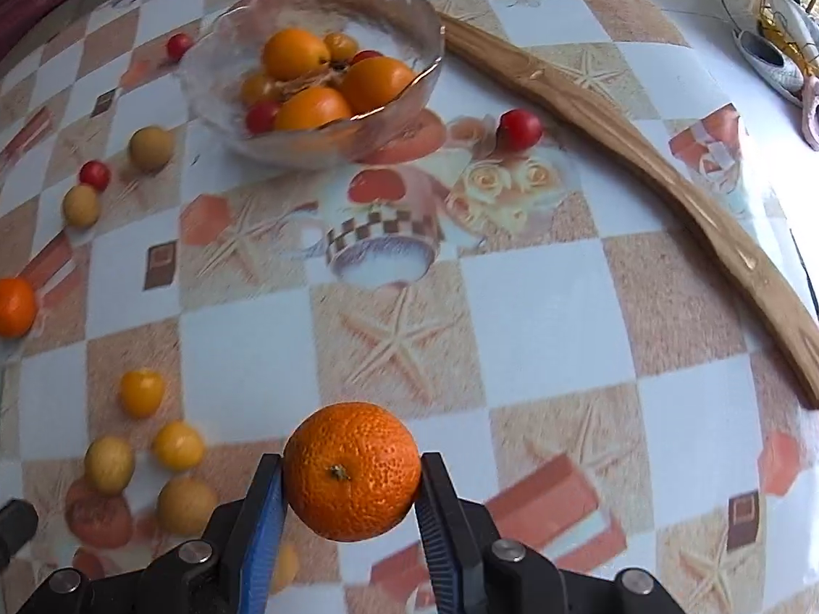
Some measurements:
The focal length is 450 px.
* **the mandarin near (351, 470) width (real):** 3.3 cm.
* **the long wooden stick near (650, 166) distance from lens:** 15.9 cm.
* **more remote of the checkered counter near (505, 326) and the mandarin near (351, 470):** The checkered counter.
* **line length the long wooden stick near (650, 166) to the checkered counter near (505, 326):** 10.9 cm.
